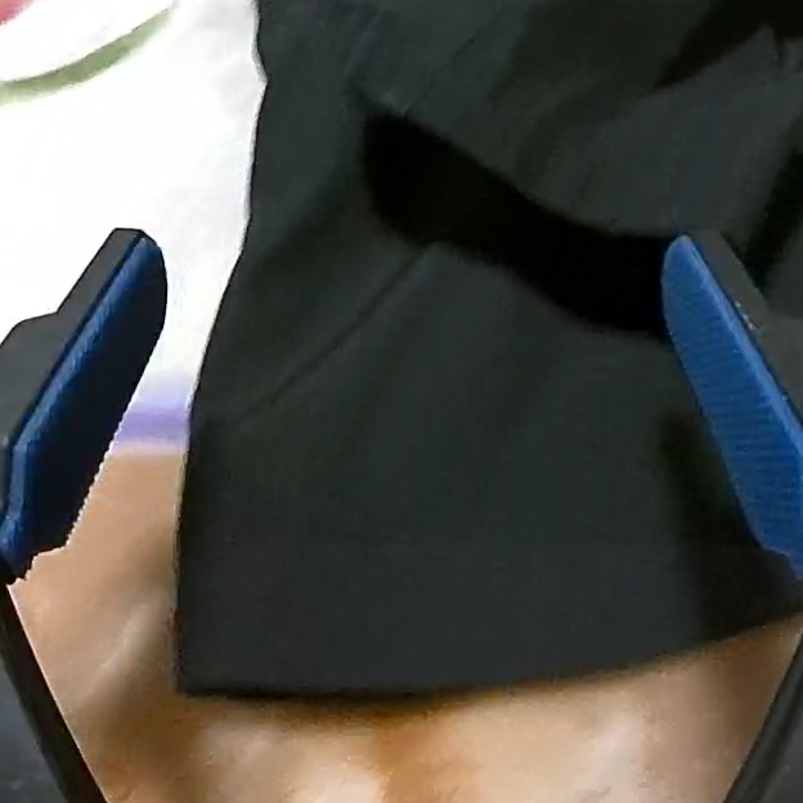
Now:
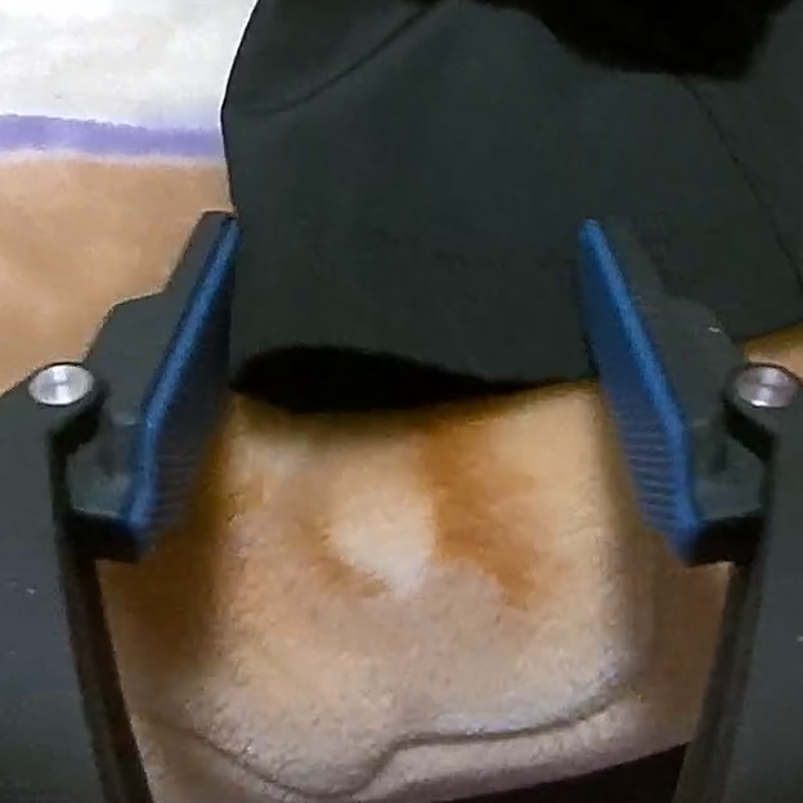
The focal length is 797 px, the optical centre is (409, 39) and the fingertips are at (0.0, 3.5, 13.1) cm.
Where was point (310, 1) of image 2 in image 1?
[287, 271]
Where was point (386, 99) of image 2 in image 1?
[349, 402]
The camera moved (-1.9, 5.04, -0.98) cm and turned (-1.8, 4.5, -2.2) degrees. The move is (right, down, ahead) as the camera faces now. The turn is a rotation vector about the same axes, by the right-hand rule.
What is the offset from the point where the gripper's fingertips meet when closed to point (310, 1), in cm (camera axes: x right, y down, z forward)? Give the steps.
Same point in image 1: (287, 271)
Lens distortion: small
Without the rotation = (287, 271) rotated by (1.8, -4.5, 2.2) degrees = (215, 241)
Disparity in y = 241 - 1 = 240 px
Pixels from centre = 241 - 39 = 202 px
Depth = (focal length * move down - pixels from centre * move ahead) / disparity = (797 * 5.04 - 202 * (-0.98)) / 240 = (4016.88 - (-197.96)) / 240 = 4214.84 / 240 = 17.6 cm
Right of the camera = (x - centre x) * depth / focal length = (310 - 409) * 17.6 / 797 = -2.2 cm
Down from the camera = (y - centre y) * depth / focal length = (1 - 39) * 17.6 / 797 = -0.8 cm
From the fingertips = (right, down, depth) - fingertips = (-2.2, -0.8, 17.6) - (0.0, 3.5, 13.1) = (-2.2, -4.3, 4.5) cm
Would closing now pinch that exact spot? no
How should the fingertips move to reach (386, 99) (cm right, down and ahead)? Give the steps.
Same point in image 1: (349, 402)
Lens distortion: too large to triangulate
Estimated depth ~ 14.6 cm
Right of the camera = (x - centre x) * depth / focal length = (386 - 409) * 14.6 / 797 = -0.4 cm
Down from the camera = (y - centre y) * depth / focal length = (99 - 39) * 14.6 / 797 = 1.1 cm
From the fingertips = (right, down, depth) - fingertips = (-0.4, 1.1, 14.6) - (0.0, 3.5, 13.1) = (-0.4, -2.4, 1.5) cm
Would closing now pinch that exact spot? no
